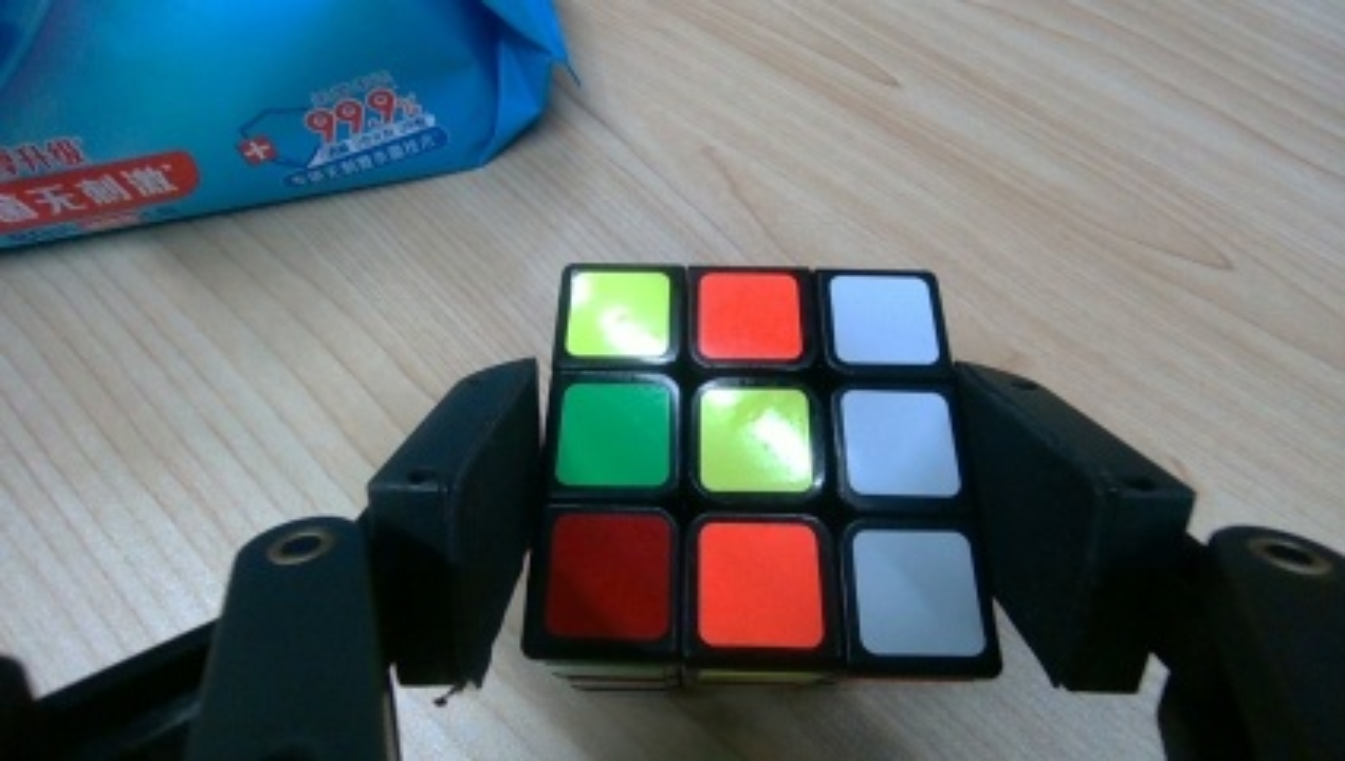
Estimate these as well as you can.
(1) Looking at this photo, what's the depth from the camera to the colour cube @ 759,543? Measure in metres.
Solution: 0.075 m
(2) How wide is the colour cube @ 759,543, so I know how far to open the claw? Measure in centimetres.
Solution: 4.8 cm
